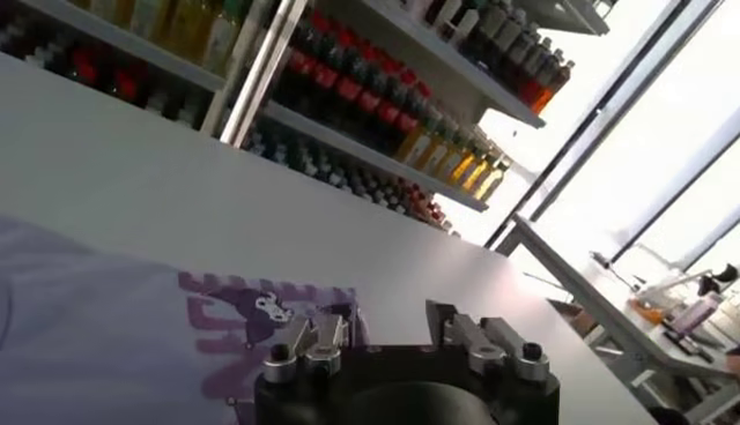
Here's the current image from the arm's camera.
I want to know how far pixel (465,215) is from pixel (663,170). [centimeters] About 177 cm
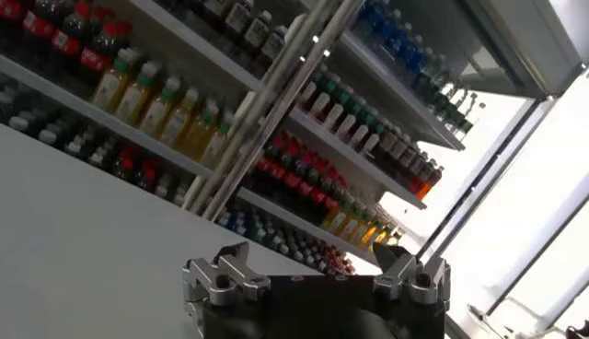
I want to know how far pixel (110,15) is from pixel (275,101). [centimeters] About 65 cm
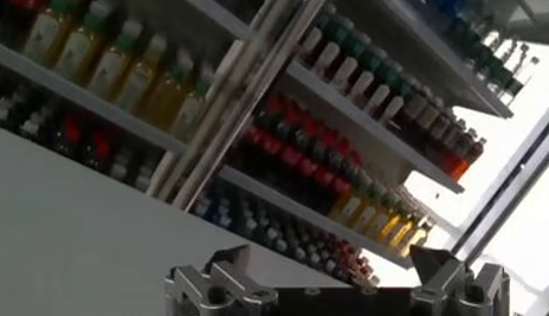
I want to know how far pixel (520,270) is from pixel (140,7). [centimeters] About 289 cm
